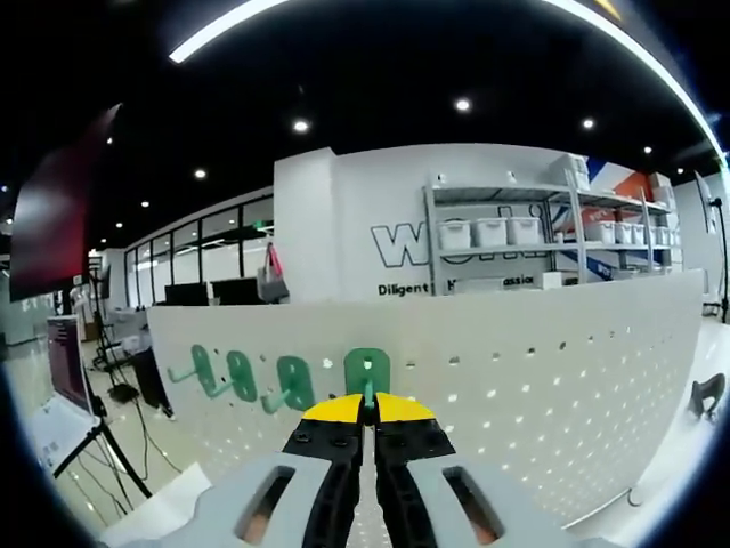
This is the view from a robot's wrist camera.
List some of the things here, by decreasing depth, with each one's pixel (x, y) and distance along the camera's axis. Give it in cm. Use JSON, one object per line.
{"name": "black computer monitor", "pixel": [235, 291], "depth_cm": 308.3}
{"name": "black computer monitor", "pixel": [191, 293], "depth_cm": 214.6}
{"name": "metal shelving unit", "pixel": [436, 196], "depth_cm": 208.0}
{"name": "white storage bin", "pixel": [453, 234], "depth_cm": 190.8}
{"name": "white storage bin", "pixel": [487, 232], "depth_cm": 182.0}
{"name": "white storage bin", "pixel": [520, 230], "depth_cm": 174.9}

